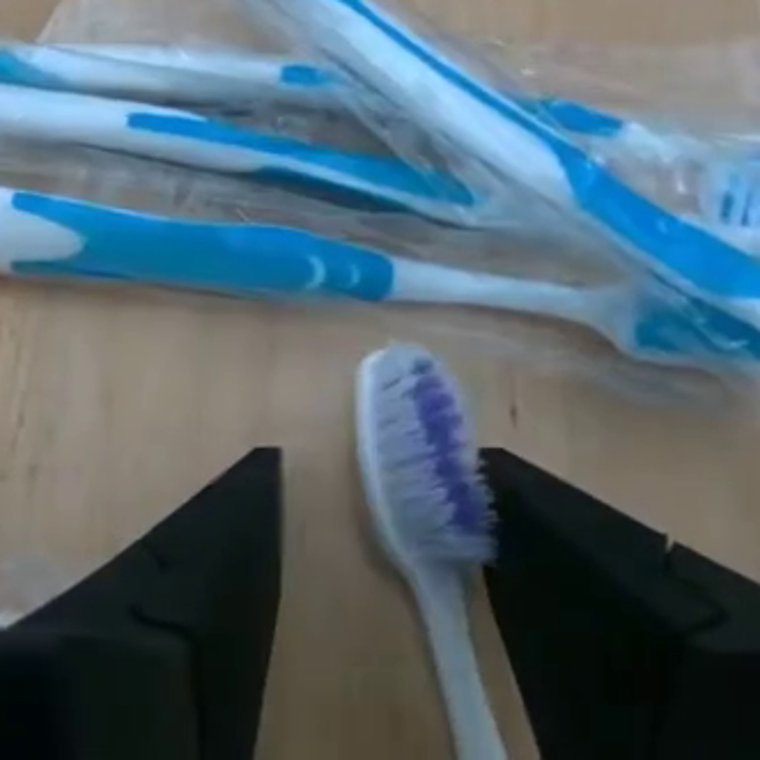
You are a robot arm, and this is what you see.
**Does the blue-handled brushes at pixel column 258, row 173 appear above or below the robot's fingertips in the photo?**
above

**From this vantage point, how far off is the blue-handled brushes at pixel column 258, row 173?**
about 12.4 cm

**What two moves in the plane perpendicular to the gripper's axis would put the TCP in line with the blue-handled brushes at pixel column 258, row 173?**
1.8 cm left / 4.0 cm up

